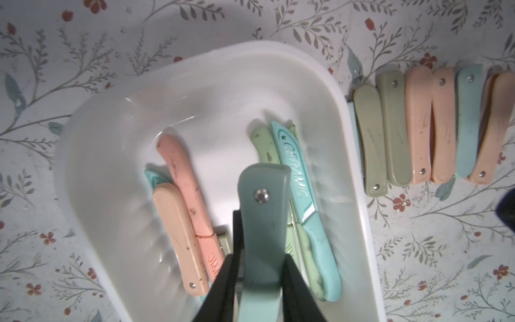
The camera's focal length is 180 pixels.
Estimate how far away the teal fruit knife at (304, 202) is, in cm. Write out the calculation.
Physical size ≈ 16.7 cm
Opposite edges: (281, 125), (335, 301)
Size in the image = √((335 - 281)² + (301 - 125)²) = 184 px
Depth = focal length · physical size / size in the image = 180 · 16.7 / 184 = 16.3 cm
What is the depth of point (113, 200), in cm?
11.8
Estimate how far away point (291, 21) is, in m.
0.146
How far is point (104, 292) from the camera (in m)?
0.176
